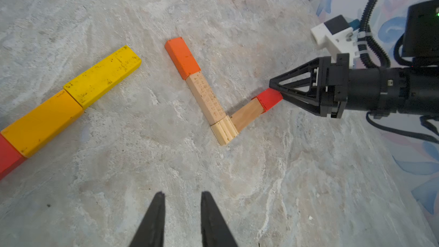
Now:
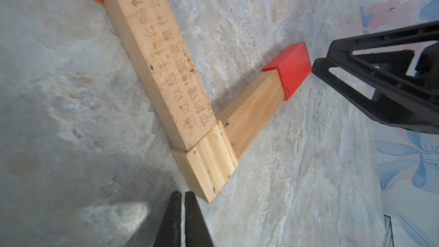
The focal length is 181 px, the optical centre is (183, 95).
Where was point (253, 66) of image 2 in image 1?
[245, 98]
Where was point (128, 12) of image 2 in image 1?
[193, 81]
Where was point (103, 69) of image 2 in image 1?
[186, 98]
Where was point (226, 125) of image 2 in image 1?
[231, 117]
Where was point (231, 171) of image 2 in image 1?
[235, 135]
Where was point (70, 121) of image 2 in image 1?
[179, 112]
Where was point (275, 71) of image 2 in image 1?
[256, 98]
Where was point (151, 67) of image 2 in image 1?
[201, 96]
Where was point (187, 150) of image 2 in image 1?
[215, 123]
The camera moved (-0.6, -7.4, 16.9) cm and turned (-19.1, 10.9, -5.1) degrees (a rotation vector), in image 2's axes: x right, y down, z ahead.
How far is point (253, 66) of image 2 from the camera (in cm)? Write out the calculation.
In image 1: (245, 98)
Lens distortion: small
Without the rotation = (245, 98) rotated by (19.1, -10.9, 5.1) degrees = (212, 41)
Parallax in x = 212 - 253 = -41 px
Pixels from centre = 212 - 183 = 29 px
Depth = (focal length × move right - pixels from centre × move ahead) / parallax = (181 × (-0.6) - 29 × 16.9) / (-41) = (-108.6 - 490.1) / (-41) = -598.7 / (-41) = 14.6 cm
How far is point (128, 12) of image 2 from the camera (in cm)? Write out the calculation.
In image 1: (193, 81)
Lens distortion: small, but non-square pixels can throw off triangulation
Estimated depth ≈ 7.4 cm
